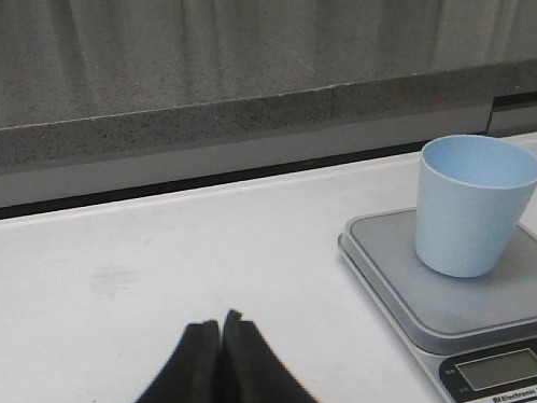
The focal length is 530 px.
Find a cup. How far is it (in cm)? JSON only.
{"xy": [468, 204], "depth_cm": 34.6}
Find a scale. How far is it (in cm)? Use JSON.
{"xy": [509, 366], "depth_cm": 34.2}
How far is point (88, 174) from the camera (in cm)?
55.6
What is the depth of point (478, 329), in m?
0.35
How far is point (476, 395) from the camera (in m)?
0.33
